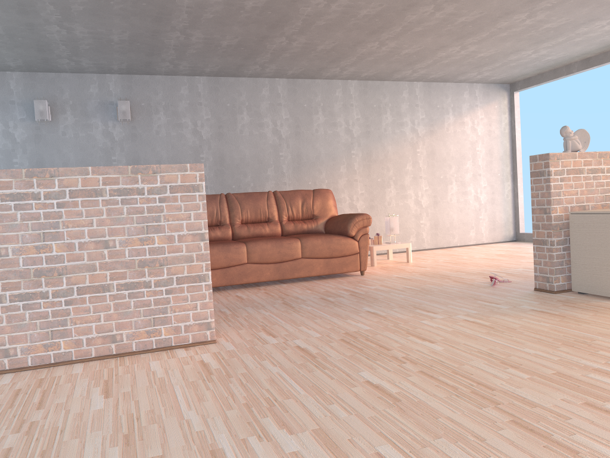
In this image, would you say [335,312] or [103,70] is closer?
[335,312]

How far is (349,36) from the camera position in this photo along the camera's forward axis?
5.42m

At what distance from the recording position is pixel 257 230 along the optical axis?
18.9 ft

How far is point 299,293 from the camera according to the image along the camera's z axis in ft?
15.3

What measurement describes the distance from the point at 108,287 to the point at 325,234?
9.69ft

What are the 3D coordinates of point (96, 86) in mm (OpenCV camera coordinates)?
(-2462, -1680, 6247)

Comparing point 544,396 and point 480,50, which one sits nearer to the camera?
point 544,396

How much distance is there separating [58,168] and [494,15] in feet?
13.7

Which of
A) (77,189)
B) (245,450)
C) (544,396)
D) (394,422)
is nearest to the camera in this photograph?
(245,450)

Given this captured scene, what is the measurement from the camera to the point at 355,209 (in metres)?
7.42

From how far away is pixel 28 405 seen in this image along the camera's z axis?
2247mm

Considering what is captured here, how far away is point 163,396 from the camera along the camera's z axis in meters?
2.26

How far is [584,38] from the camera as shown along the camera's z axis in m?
5.99

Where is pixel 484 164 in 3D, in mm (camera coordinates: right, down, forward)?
(2771, -988, 8149)

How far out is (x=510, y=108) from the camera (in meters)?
8.29

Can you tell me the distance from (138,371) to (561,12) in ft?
16.3

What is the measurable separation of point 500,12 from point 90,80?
179 inches

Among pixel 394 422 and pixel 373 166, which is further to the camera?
pixel 373 166

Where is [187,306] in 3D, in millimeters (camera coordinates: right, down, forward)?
(-681, 446, 3057)

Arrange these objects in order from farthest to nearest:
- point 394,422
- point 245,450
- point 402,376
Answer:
point 402,376 > point 394,422 > point 245,450

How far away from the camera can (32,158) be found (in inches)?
238

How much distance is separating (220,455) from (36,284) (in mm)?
1645

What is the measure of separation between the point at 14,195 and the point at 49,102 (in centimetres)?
385
